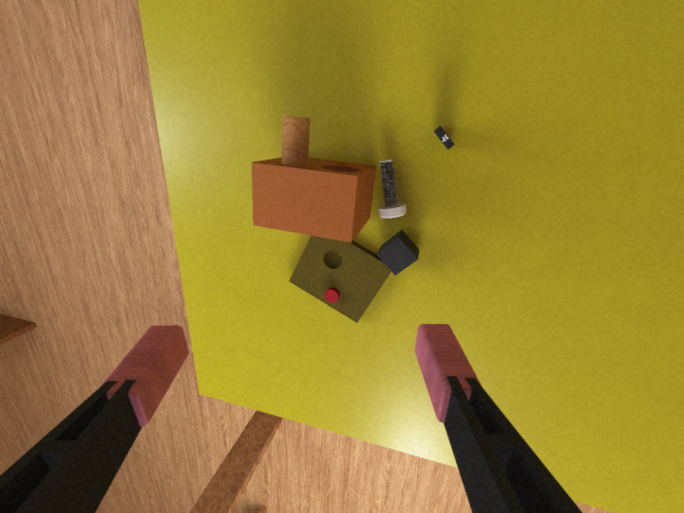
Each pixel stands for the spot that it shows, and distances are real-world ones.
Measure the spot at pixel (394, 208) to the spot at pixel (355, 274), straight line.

5.1 inches

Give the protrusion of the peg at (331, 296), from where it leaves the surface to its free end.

0.4 inches

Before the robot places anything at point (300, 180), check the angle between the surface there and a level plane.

0°

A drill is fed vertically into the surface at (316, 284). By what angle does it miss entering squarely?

0°

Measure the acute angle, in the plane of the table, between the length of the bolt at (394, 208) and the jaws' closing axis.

79°

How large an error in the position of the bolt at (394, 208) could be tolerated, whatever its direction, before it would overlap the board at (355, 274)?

2.4 inches

